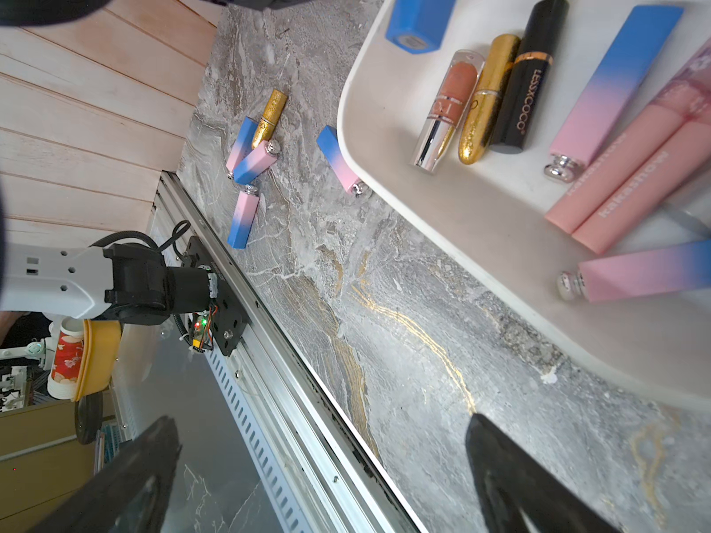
end effector tip to the lipstick at (543, 28) distance:
23.5 cm
the gold tube at (484, 104) horizontal offset from tool tip:
right 10.1 cm
wrist image vertical delta from the tool axis to the gold tube at (484, 104):
up 8.8 cm
